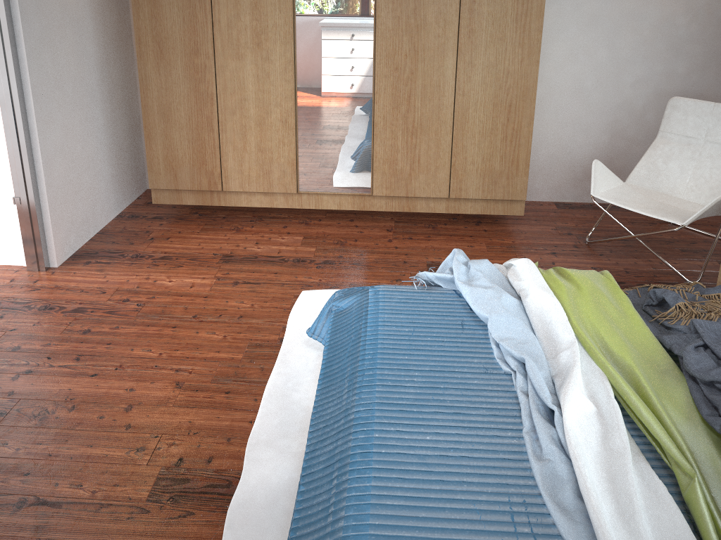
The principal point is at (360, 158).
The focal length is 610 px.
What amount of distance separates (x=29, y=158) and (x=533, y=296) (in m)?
2.38

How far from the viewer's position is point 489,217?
3846 mm

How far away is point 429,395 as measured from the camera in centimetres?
177

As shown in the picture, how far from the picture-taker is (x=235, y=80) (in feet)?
11.2

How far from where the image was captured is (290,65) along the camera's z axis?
3356 mm

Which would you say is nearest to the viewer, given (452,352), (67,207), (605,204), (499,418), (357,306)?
(499,418)

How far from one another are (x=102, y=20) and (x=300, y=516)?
298 centimetres

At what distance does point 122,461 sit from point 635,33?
11.5 feet

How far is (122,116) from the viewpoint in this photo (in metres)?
3.85

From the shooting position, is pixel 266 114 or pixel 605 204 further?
pixel 605 204

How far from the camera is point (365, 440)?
5.27 ft

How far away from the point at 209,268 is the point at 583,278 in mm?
1833

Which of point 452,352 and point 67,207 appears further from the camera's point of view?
point 67,207

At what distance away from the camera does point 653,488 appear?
55.6 inches

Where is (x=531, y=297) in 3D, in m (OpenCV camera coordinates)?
(0.60, 0.49, 2.15)

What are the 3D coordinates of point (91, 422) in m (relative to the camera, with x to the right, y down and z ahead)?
(-0.91, 0.89, 2.08)

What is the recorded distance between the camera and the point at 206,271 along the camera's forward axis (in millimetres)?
3119

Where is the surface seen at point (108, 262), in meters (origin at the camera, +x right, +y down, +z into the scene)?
(-1.31, 0.54, 3.20)

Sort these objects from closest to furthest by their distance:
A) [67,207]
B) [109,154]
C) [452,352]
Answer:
[452,352] → [67,207] → [109,154]

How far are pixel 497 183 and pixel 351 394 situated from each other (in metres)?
1.94

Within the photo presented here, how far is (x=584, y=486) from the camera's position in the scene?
1.35m

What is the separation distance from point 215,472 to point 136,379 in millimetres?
590

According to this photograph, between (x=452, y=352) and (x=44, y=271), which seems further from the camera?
(x=44, y=271)
